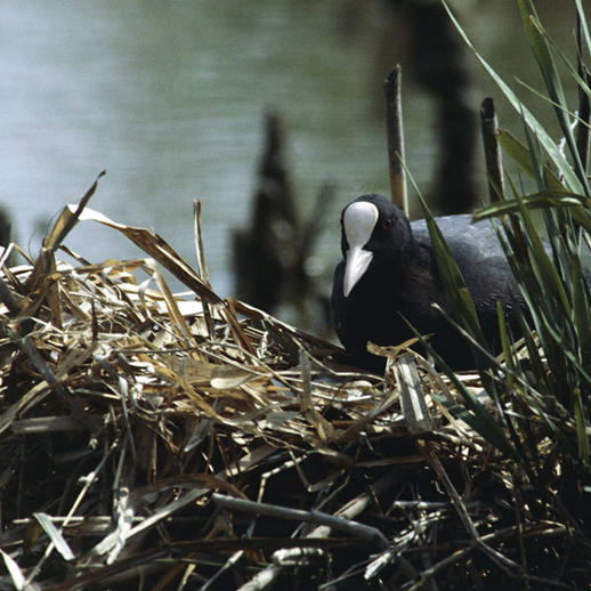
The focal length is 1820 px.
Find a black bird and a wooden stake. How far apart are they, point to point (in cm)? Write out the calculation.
Black bird: at (413, 281), depth ≈ 187.5 cm
Wooden stake: at (396, 138), depth ≈ 189.4 cm
Difference in the image plane ≈ 14.9 cm
Depth difference = 189.4 - 187.5 = 1.9 cm
Distance = √(difference in the image plane² + depth difference²) = √(14.9² + 1.9²) = 15.0 cm
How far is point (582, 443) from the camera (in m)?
1.420
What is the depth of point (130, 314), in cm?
173.9
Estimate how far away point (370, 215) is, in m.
1.837
